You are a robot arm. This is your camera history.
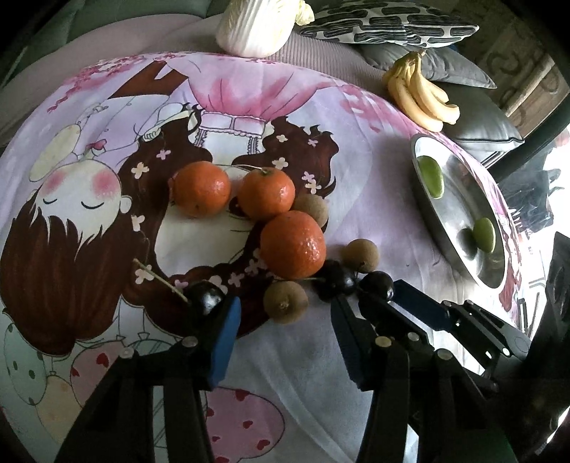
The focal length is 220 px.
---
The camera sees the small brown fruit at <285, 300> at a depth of 5 inches.
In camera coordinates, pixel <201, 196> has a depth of 5 inches.
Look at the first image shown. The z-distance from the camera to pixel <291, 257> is 5 inches.
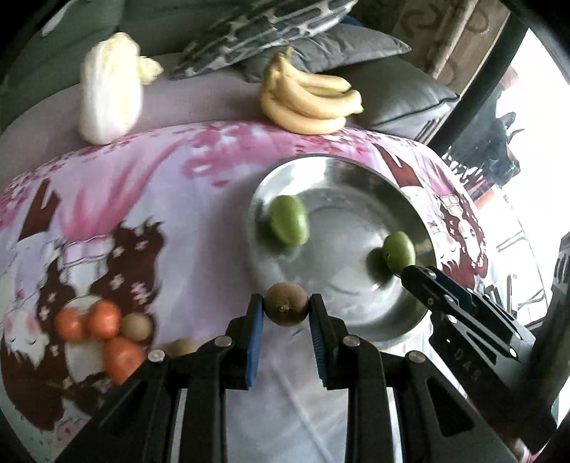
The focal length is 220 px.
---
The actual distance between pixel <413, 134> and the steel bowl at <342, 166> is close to 16 inches.
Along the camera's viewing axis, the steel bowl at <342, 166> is 11 inches out.
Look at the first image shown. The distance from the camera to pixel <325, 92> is 9 inches.
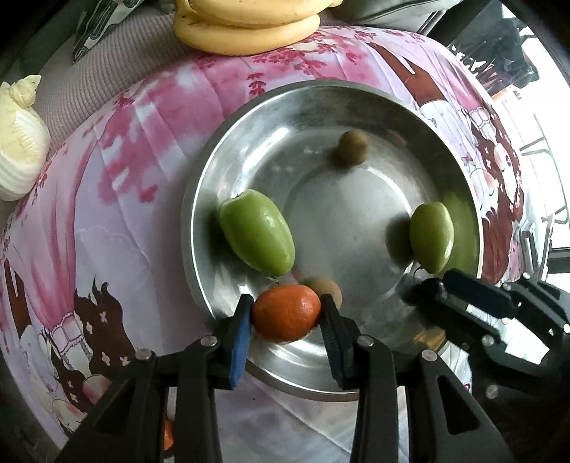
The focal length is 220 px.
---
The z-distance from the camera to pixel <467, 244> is 6 inches.
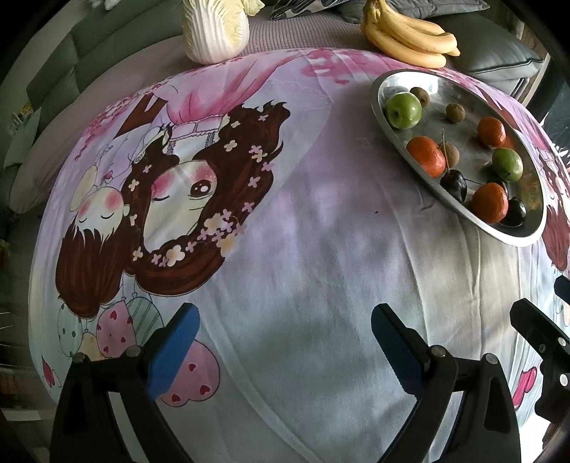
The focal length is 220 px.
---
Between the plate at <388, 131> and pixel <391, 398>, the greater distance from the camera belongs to the plate at <388, 131>.
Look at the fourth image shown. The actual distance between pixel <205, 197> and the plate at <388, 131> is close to 6 inches.
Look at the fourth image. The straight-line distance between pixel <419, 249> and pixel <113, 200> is 12 inches.
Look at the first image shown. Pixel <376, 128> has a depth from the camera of 9 inches.
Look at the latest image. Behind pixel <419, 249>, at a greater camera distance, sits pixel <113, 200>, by 2 inches.
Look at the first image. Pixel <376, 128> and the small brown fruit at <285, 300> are 10 inches apart.
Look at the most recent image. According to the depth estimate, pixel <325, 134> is 7 inches from the camera.
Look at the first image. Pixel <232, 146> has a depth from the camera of 7 inches.
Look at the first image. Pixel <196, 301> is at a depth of 4 inches.
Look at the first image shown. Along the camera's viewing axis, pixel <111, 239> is 4 inches out.
